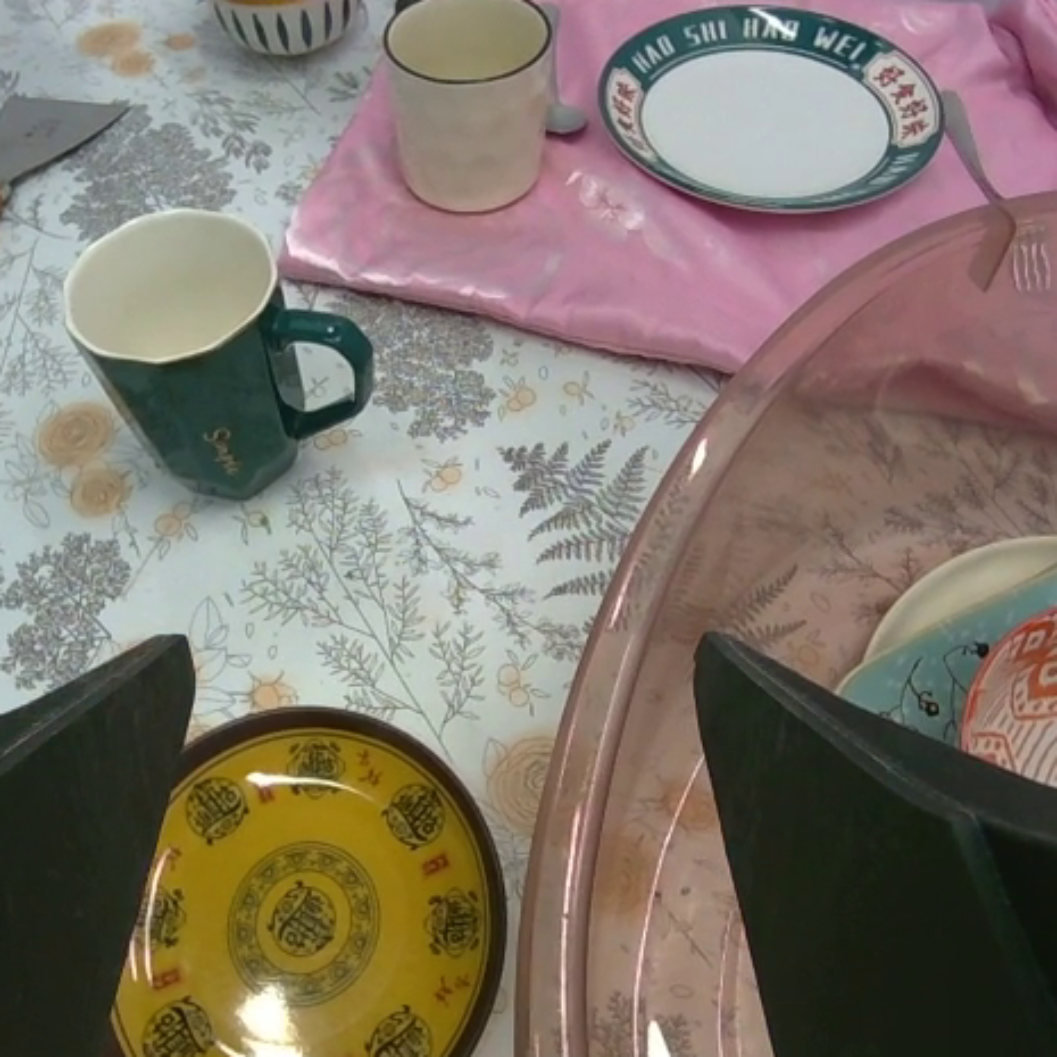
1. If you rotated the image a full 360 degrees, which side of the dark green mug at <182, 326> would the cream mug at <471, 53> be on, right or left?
right
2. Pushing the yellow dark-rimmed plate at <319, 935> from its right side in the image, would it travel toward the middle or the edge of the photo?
the edge
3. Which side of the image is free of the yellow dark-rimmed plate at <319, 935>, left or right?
right
